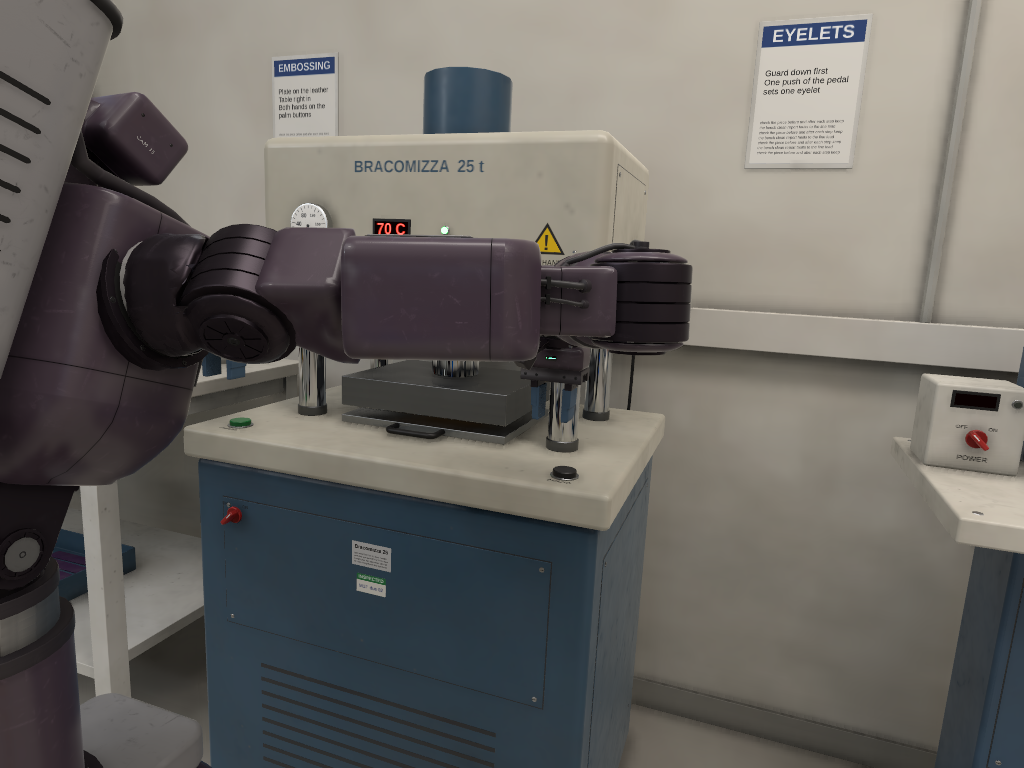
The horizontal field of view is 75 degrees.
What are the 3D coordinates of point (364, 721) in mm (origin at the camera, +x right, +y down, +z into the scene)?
(-277, 633, 1244)

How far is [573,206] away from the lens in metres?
1.100

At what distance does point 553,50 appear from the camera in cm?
166.7

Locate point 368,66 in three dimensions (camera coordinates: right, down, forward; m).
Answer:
(-0.400, -0.885, 1.848)

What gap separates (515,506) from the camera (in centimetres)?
105.5

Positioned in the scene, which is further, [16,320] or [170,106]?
[170,106]

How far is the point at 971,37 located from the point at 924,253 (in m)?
0.435

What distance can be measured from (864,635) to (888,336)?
740 millimetres

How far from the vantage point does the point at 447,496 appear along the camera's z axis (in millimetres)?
1095

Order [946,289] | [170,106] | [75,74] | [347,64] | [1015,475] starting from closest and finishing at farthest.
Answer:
[75,74], [1015,475], [946,289], [347,64], [170,106]

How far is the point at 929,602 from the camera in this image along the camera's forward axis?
156.4 cm

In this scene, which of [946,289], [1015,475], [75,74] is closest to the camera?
[75,74]

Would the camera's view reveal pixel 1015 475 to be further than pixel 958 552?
No

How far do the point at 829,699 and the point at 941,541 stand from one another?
0.496 meters

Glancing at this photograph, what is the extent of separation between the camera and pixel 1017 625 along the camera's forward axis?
1.136 metres

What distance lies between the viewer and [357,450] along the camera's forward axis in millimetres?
1172

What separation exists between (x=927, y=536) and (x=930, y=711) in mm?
441

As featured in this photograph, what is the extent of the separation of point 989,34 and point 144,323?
1658 mm

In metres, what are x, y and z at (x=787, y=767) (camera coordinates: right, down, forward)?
(0.683, 0.951, 1.643)

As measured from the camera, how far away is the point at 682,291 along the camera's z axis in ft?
2.034

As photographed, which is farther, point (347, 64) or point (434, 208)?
point (347, 64)

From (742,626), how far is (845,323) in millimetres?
817

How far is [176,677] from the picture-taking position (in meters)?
1.878
